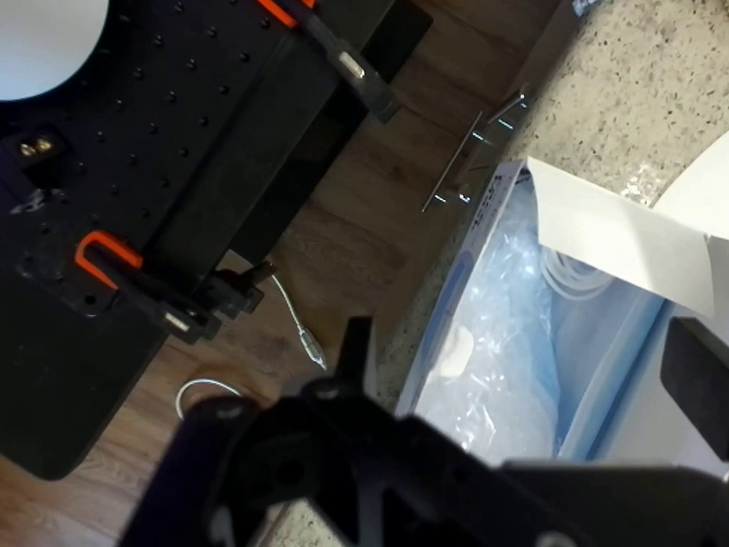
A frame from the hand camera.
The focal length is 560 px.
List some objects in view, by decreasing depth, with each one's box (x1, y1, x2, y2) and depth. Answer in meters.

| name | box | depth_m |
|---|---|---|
| orange black clamp | [74, 230, 221, 344] | 0.373 |
| orange black clamp | [258, 0, 400, 123] | 0.341 |
| white coiled tube | [541, 248, 614, 301] | 0.278 |
| clear plastic bag | [416, 180, 559, 465] | 0.266 |

